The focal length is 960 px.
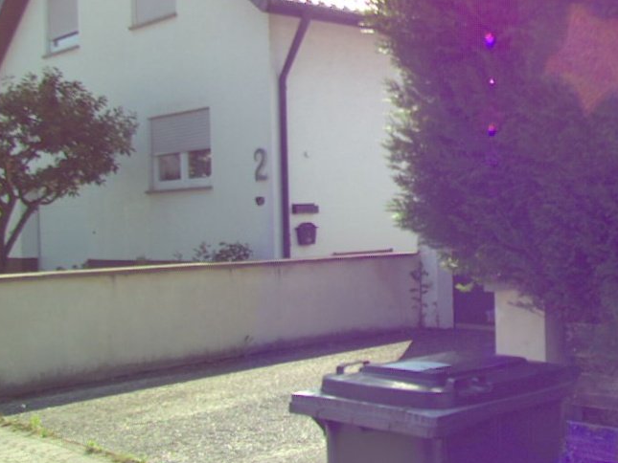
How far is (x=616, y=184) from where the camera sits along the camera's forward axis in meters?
3.49

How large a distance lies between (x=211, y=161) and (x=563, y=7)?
12068 mm

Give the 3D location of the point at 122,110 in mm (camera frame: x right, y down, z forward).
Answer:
(-3154, -2071, 17576)

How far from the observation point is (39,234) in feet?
70.0

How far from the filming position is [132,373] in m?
9.46

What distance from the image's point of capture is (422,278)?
11613 mm

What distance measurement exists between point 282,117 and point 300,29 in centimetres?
136

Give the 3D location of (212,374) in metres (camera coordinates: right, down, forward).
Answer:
(-0.90, 1.37, 9.74)

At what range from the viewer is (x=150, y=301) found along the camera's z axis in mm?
9556

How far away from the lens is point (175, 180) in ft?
56.1

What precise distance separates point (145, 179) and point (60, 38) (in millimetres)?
4288

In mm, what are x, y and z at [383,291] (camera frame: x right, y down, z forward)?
(915, 689, 11323)

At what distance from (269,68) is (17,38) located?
29.3ft

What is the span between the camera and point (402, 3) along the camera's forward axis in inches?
155

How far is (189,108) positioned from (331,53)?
2550mm

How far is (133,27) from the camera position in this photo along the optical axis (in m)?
17.3

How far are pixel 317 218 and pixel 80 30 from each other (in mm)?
7034

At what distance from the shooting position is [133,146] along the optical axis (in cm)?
1721

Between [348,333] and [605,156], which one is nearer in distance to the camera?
[605,156]
